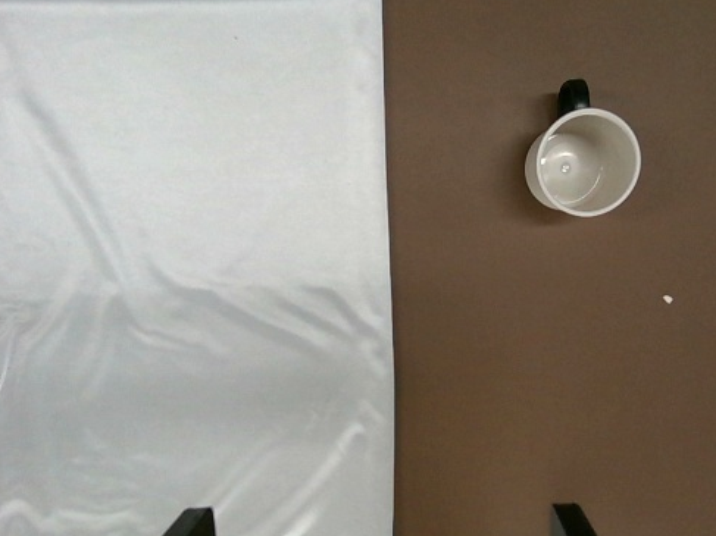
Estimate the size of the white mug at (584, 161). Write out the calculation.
True span ≈ 11.2 cm
Edge pixels: (560, 209), (610, 113)
Span in pixels = √((610 - 560)² + (209 - 113)²) = 108 px
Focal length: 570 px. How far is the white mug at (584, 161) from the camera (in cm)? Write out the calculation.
Distance from the camera = focal length × true span / span in pixels = 570 × 11.2 / 108 = 59.1 cm
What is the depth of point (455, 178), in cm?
59.9
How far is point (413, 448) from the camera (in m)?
0.658
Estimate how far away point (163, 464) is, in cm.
66.2
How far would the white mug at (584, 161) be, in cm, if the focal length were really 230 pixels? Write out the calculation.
Distance from the camera = focal length × true span / span in pixels = 230 × 11.2 / 108 = 23.9 cm
